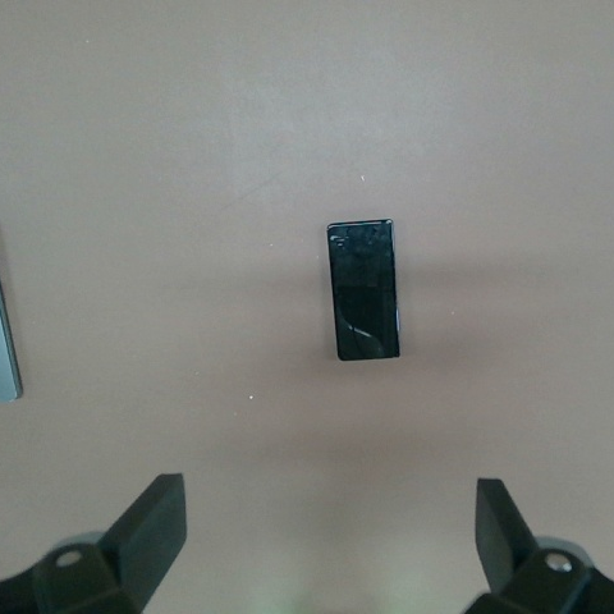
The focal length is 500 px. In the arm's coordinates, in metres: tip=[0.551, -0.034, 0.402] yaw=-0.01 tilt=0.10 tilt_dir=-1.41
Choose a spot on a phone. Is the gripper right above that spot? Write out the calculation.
Phone: at (360, 246)
Where the gripper would land: (348, 287)
Gap right in the image ≈ 0.014 m
Gap up in the image ≈ 0.046 m
Image right, in the arm's axes = (cos(yaw), sin(yaw)) = (cos(-0.01), sin(-0.01)) = (1.000, -0.010)
Image up, in the arm's axes = (-sin(yaw), cos(yaw)) = (0.010, 1.000)
Move = gap right · image right + gap up · image up = 0.014 · (1.000, -0.010) + 0.046 · (0.010, 1.000) = (0.014, 0.046) m
New position = tip + move = (0.551, -0.034) + (0.014, 0.046) = (0.565, 0.012) m
Distance to move = √(0.014² + 0.046²) = 0.048 m
Lined up (within 0.02 m)? 0.048 ≥ 0.02, so no
